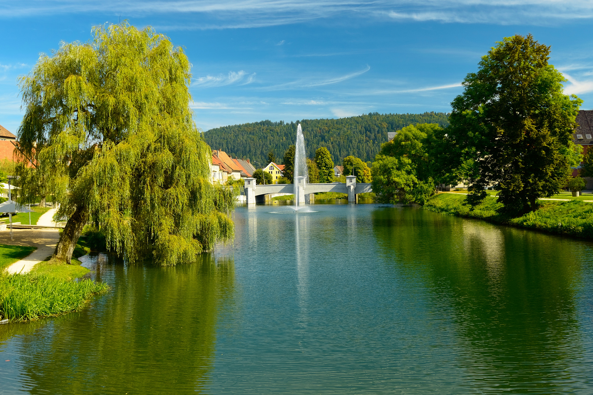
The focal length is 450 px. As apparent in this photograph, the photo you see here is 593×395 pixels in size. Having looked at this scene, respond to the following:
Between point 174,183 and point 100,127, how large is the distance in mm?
3974

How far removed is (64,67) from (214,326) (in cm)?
1342

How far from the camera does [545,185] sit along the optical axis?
106 feet

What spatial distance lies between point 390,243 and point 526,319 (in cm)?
1571

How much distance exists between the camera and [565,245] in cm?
2508

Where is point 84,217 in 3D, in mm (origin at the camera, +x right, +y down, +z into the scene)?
(-9354, 897, 20031)

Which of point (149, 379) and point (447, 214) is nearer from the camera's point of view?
point (149, 379)

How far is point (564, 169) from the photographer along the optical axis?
107ft

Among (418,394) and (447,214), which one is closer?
(418,394)

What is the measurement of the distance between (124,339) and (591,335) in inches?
472

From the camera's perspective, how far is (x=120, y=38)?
805 inches

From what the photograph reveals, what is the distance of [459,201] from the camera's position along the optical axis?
50.9 m

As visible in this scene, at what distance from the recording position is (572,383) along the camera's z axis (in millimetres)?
8992

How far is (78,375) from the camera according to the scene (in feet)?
32.2

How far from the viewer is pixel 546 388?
28.9 feet

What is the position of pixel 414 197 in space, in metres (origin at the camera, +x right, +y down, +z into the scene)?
(16.47, -0.03, 63.25)

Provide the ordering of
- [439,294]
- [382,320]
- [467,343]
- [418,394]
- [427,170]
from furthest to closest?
[427,170]
[439,294]
[382,320]
[467,343]
[418,394]

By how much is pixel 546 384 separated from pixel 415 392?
2668mm

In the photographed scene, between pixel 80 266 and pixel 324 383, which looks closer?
pixel 324 383

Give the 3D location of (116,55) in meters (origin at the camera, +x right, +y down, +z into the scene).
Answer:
(-7.81, -6.19, 19.69)

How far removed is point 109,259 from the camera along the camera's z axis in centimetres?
2408

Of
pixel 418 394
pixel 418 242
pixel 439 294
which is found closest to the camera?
pixel 418 394

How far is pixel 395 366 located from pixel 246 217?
42.0 meters
